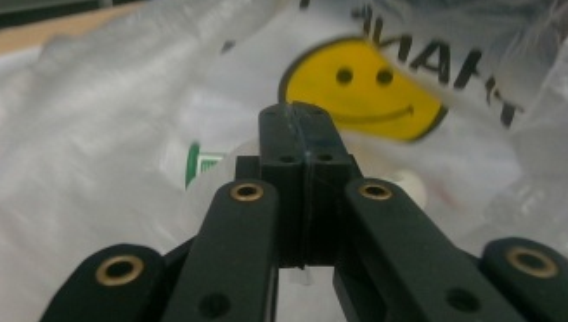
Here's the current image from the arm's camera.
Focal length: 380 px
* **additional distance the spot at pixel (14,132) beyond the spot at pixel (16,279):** 8.2 cm
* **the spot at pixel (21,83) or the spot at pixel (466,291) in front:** the spot at pixel (466,291)
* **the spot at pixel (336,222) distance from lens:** 8.8 cm
